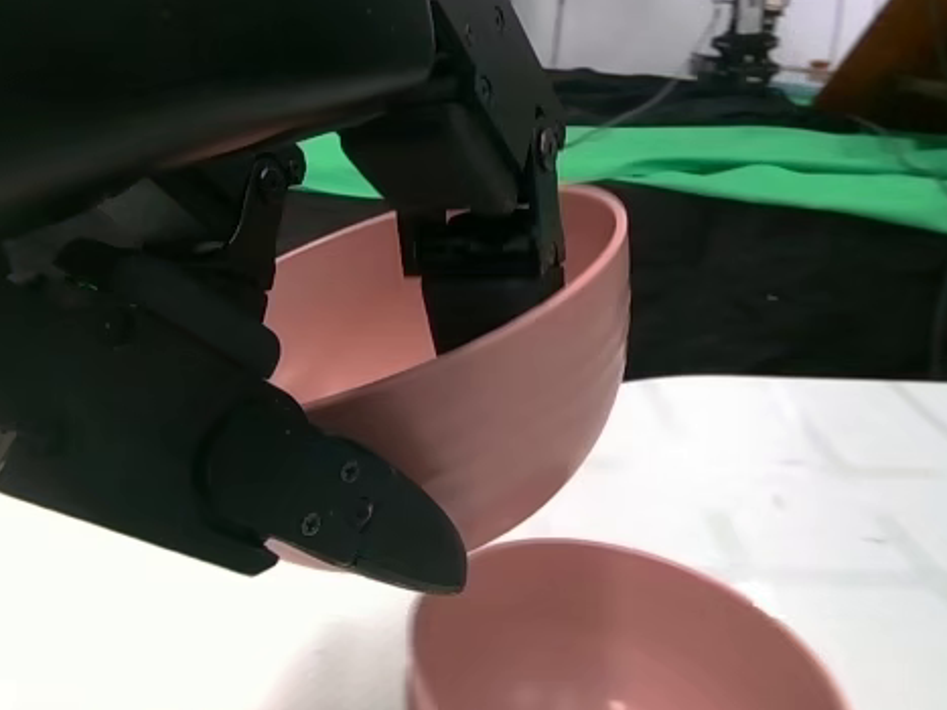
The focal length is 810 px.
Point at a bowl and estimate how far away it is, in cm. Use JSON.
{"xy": [585, 660], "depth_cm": 26.8}
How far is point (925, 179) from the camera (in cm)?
77.1
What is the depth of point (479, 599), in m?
0.266
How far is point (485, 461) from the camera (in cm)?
14.4
